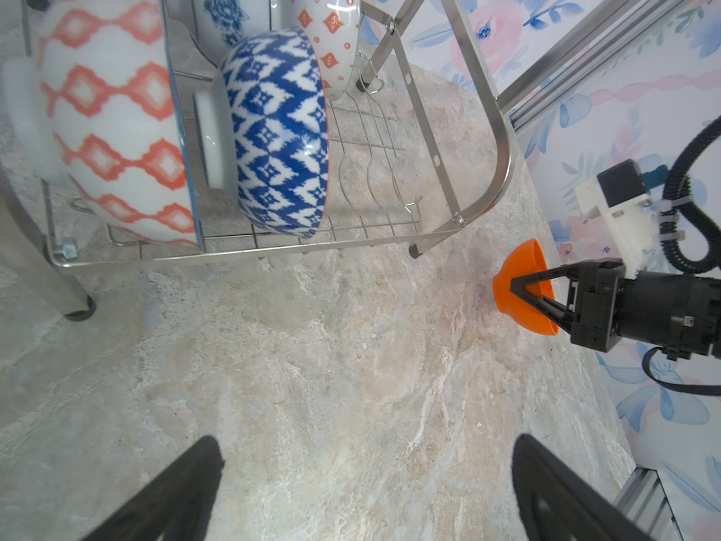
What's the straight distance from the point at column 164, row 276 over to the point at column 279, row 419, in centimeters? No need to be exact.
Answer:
13 centimeters
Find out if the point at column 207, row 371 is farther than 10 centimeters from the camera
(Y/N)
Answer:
Y
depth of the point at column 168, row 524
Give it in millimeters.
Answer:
70 millimeters
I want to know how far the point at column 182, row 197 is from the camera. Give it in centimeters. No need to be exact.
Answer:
13 centimeters
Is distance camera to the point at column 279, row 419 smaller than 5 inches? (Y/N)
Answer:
N
